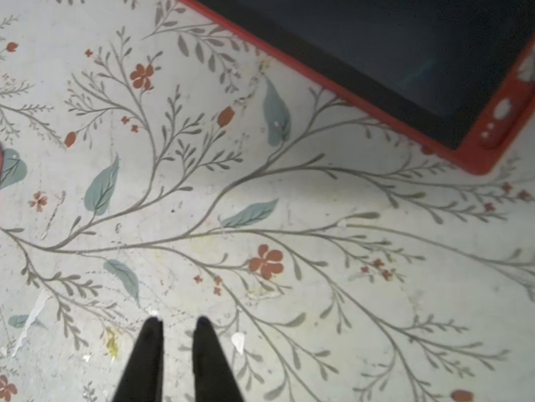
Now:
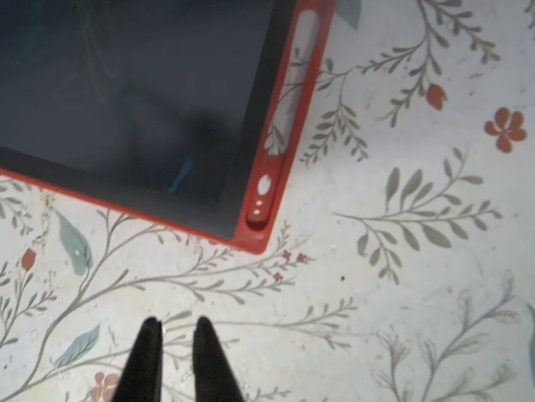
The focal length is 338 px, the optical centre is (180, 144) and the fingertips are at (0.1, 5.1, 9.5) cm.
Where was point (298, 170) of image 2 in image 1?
out of view
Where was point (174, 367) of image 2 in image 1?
[344, 264]
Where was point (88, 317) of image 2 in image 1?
[268, 188]
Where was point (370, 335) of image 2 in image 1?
out of view
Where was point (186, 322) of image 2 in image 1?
[370, 223]
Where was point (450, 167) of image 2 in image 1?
out of view
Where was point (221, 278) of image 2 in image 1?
[423, 191]
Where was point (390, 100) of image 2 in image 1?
out of view
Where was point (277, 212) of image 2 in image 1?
[512, 141]
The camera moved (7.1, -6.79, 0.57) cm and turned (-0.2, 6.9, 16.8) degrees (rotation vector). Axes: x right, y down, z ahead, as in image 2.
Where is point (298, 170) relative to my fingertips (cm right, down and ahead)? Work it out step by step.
Match in image 1: out of view, so can't triangulate
Depth by eye ≈ 15.1 cm
Right of the camera = (x - centre x) * depth / focal length = (298 - 180) * 15.1 / 338 = 5.3 cm
Down from the camera = (y - centre y) * depth / focal length = (170 - 144) * 15.1 / 338 = 1.2 cm
From the fingertips = (right, down, depth) - fingertips = (5.3, 1.2, 15.1) - (0.1, 5.1, 9.5) = (5.2, -3.9, 5.6) cm
Would closing now pinch that exact spot? no
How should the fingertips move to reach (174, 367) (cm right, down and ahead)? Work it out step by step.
Match in image 1: (344, 264)
Lens distortion: small
Corrected for the turn = (344, 264) rotated by (0.2, -6.9, -16.8) degrees = (322, 212)
Disparity in y = 212 - 367 = -155 px
Pixels from centre = 212 - 144 = 68 px
Depth = (focal length * move down - pixels from centre * move ahead) / disparity = (338 * (-6.79) - 68 * 0.57) / (-155) = (-2295.02 - 38.76) / (-155) = -2333.78 / (-155) = 15.1 cm
Right of the camera ≈ -0.2 cm
Down from the camera ≈ 9.3 cm
From the fingertips = (right, down, depth) - fingertips = (-0.2, 9.3, 15.1) - (0.1, 5.1, 9.5) = (-0.3, 4.2, 5.6) cm
Would closing now pinch that exact spot? no
